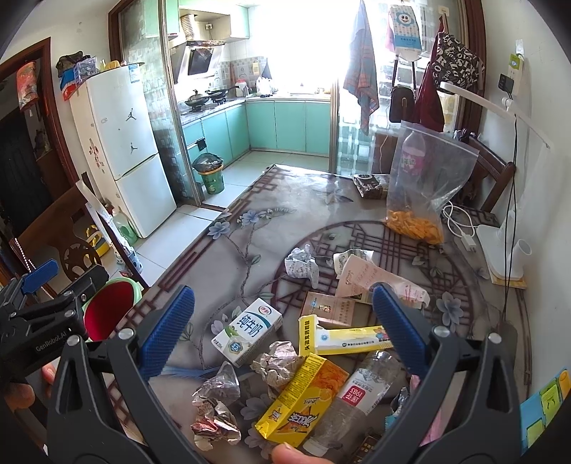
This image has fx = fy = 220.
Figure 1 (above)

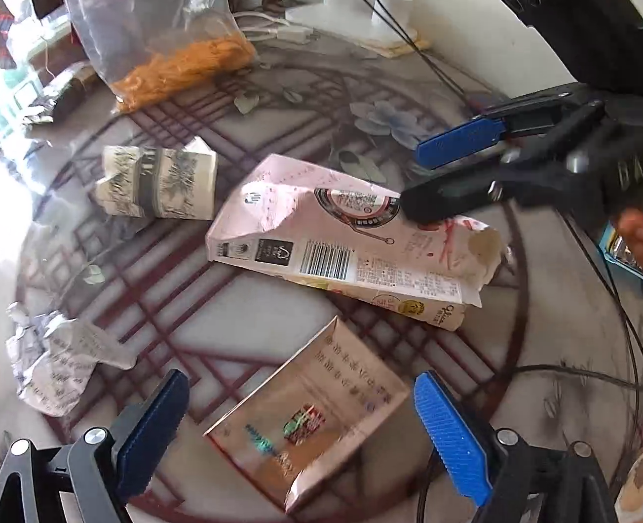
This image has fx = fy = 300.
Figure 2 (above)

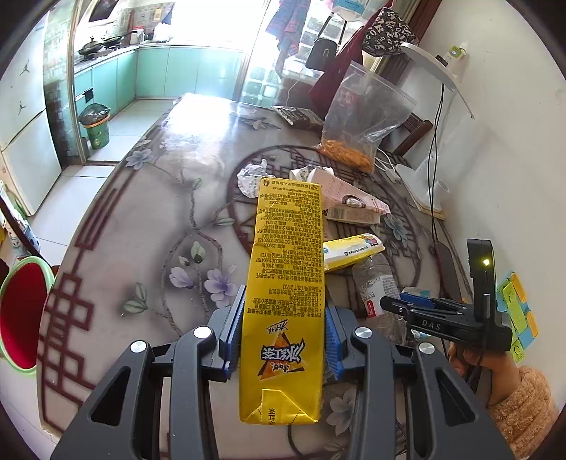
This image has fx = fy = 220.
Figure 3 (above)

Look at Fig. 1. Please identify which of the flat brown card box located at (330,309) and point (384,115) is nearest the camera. flat brown card box located at (330,309)
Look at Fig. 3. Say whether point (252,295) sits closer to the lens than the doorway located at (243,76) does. Yes
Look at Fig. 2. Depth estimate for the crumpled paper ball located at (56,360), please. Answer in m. 0.101
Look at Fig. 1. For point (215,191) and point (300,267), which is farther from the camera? point (215,191)
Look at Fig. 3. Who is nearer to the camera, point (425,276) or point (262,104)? point (425,276)
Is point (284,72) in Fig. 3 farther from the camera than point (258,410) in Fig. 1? Yes
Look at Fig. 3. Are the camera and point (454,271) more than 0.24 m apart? Yes
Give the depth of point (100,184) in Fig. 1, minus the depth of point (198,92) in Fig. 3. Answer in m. -0.587
